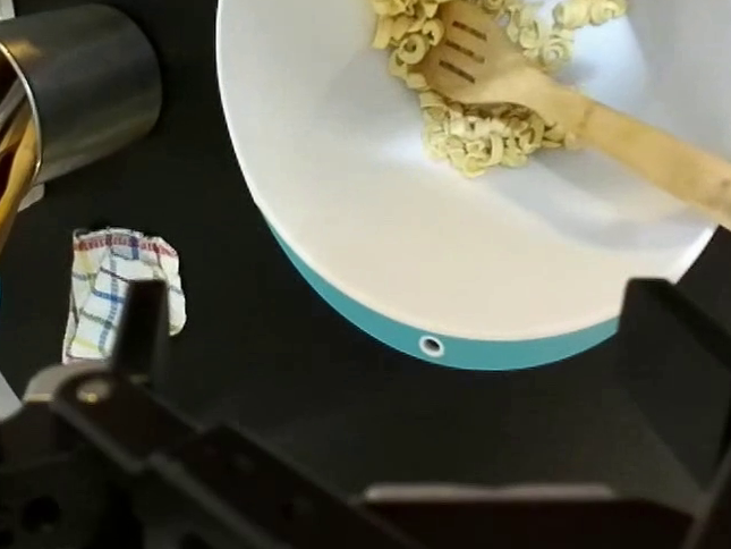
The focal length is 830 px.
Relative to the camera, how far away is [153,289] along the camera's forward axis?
0.155 metres

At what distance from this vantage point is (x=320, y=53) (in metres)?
0.527

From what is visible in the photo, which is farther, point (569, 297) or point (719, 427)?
point (569, 297)

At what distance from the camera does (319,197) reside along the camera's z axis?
526 mm

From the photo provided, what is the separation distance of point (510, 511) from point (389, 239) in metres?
0.438

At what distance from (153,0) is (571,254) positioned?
0.409 metres

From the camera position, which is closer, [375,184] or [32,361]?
[375,184]

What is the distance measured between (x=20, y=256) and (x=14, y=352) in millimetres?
132

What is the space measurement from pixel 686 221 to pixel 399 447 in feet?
1.238

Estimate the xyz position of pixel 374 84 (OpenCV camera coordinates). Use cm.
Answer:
(0.5, -12.9, 56.5)

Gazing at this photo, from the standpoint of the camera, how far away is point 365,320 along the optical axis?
1.693ft

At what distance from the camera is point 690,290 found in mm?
585

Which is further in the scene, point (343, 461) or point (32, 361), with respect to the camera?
point (32, 361)

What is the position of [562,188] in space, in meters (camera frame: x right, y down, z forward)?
(0.122, -0.055, 0.548)

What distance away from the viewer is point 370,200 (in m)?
0.547

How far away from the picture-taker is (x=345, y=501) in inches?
3.45

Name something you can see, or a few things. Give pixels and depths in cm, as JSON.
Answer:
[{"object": "bowl", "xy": [306, 133], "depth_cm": 52.7}, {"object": "spoon", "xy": [694, 167], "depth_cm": 40.0}]

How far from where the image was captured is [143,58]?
0.684 metres
